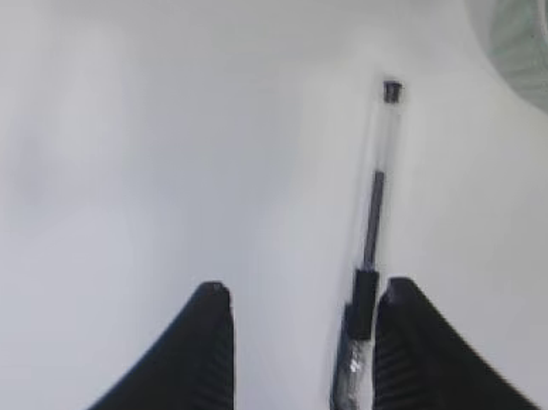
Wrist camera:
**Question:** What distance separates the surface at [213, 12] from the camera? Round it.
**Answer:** approximately 30cm

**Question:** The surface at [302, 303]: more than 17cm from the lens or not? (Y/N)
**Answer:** Y

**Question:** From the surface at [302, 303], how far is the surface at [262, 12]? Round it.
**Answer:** approximately 13cm

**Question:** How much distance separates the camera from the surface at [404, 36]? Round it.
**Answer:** approximately 30cm

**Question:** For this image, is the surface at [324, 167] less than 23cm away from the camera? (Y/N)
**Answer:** N

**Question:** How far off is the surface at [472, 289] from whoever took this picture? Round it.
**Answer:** approximately 30cm

